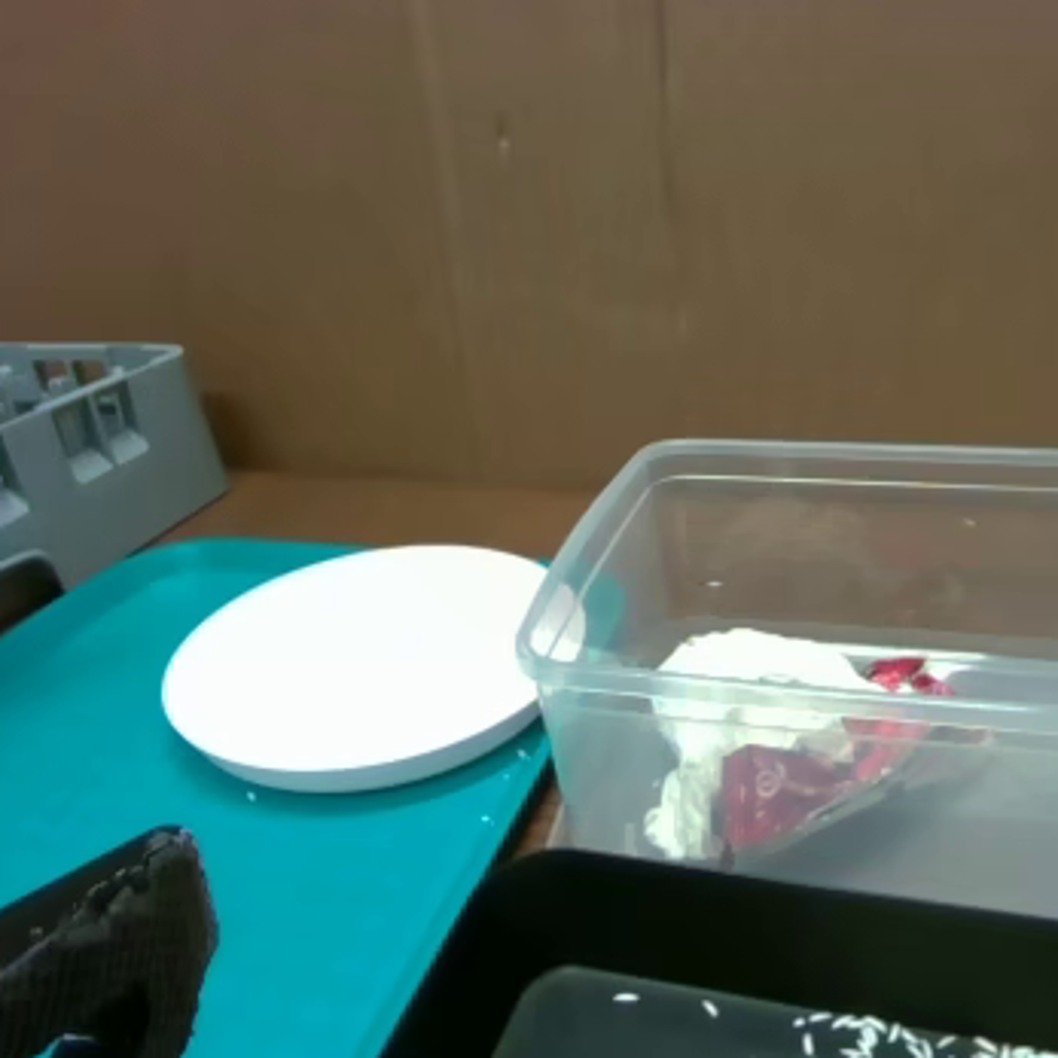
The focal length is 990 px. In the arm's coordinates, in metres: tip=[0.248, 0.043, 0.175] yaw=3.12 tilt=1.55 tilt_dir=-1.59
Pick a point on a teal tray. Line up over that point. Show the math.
Teal tray: at (25, 766)
Where the gripper would land: below the picture
Offset right in the picture ≈ -0.287 m
Offset up in the picture ≈ 0.258 m
Picture right, in the arm's axes = (cos(yaw), sin(yaw)) = (cos(3.12), sin(3.12)) = (-1.000, 0.022)
Picture up, in the arm's axes = (-sin(yaw), cos(yaw)) = (-0.022, -1.000)
Move = offset right × picture right + offset up × picture up = -0.287 × (-1.000, 0.022) + 0.258 × (-0.022, -1.000) = (0.281, -0.264) m
New position = tip + move = (0.248, 0.043) + (0.281, -0.264) = (0.529, -0.221) m
Distance to move = √(0.281² + (-0.264)²) = 0.386 m
Lined up before moving (within 0.02 m)? 0.386 ≥ 0.02, so no
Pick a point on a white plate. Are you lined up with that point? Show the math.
White plate: at (352, 687)
Where the gripper would land: below the picture
Offset right in the picture ≈ -0.158 m
Offset up in the picture ≈ 0.300 m
Picture right, in the arm's axes = (cos(yaw), sin(yaw)) = (cos(3.12), sin(3.12)) = (-1.000, 0.022)
Picture up, in the arm's axes = (-sin(yaw), cos(yaw)) = (-0.022, -1.000)
Move = offset right × picture right + offset up × picture up = -0.158 × (-1.000, 0.022) + 0.300 × (-0.022, -1.000) = (0.151, -0.303) m
New position = tip + move = (0.248, 0.043) + (0.151, -0.303) = (0.399, -0.260) m
Distance to move = √(0.151² + (-0.303)²) = 0.339 m
Lined up (within 0.02 m)? 0.339 ≥ 0.02, so no
